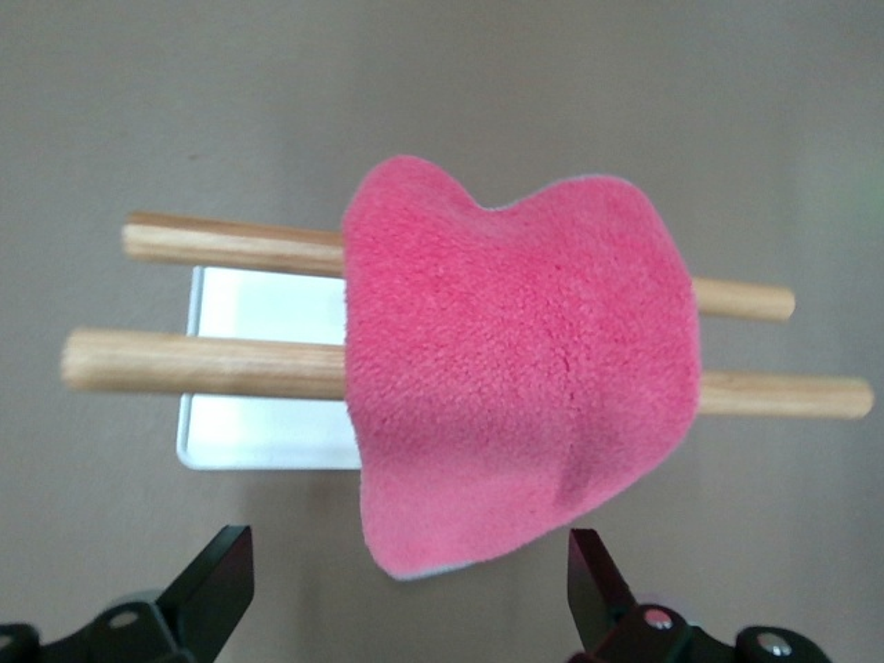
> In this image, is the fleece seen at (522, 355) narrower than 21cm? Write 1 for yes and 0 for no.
1
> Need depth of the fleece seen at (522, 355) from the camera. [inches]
5.2in
